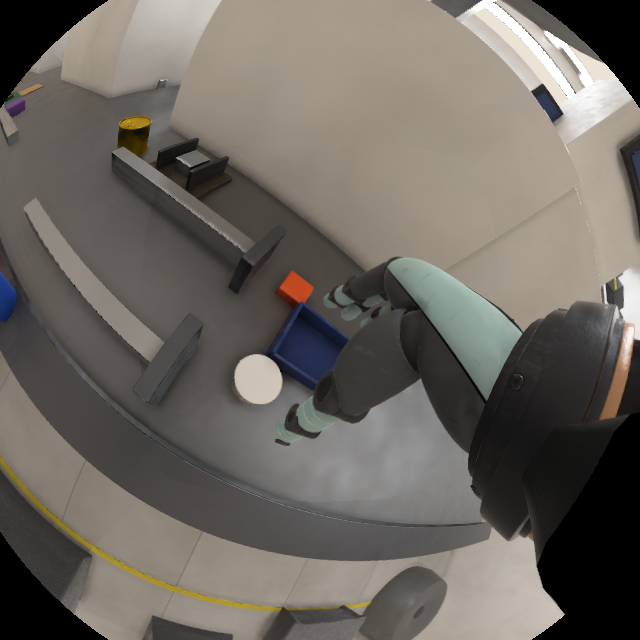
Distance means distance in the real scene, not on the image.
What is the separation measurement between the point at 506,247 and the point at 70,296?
31.96 inches

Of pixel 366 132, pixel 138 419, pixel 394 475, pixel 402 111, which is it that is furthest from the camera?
pixel 394 475

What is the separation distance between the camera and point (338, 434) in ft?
1.115

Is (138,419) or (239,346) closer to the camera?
(138,419)

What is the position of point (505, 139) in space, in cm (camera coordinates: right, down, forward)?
(31.6, -30.7, 21.4)

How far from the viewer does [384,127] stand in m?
0.295

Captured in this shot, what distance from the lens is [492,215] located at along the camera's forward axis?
1.073 ft

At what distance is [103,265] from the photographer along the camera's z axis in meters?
0.224

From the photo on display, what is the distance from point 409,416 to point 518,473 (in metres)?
0.487

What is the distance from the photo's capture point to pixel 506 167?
0.818ft

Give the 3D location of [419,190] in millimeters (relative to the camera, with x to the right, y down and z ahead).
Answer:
(188, -244, 361)

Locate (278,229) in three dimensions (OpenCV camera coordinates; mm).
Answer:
(-63, -137, 329)

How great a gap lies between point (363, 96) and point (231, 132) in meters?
0.299

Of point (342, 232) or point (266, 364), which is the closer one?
point (266, 364)

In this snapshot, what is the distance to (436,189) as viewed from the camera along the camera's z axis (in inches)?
13.59

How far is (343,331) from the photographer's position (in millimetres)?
432

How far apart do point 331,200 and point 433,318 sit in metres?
0.455

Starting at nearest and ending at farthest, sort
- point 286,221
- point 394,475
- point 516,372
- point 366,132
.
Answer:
point 516,372 → point 366,132 → point 394,475 → point 286,221

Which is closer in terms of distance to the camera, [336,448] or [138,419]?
[138,419]

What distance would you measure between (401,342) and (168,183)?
416 millimetres

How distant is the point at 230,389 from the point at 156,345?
115 mm

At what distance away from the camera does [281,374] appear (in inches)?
13.00

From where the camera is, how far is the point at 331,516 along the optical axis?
22.9 cm
